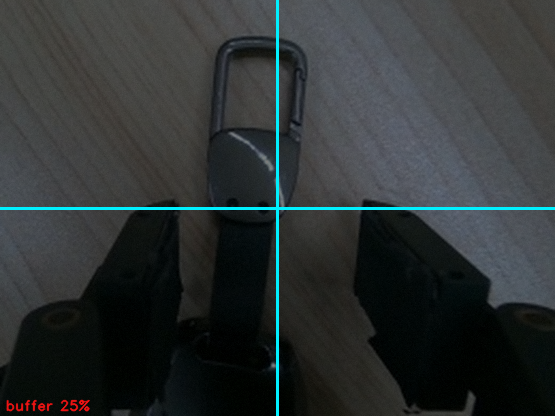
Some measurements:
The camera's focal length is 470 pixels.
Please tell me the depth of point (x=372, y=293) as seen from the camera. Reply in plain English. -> I'd estimate 90 mm.
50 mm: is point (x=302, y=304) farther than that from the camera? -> Yes.
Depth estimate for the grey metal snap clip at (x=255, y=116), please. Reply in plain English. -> Close to 111 mm.
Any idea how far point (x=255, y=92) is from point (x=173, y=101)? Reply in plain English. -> 20 mm or so.
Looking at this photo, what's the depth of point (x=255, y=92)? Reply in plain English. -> Looks like 111 mm.
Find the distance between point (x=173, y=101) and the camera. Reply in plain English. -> It's 110 mm away.
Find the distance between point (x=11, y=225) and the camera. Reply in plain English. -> Point (x=11, y=225) sits about 109 mm away.
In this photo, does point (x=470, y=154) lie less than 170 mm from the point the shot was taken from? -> Yes.
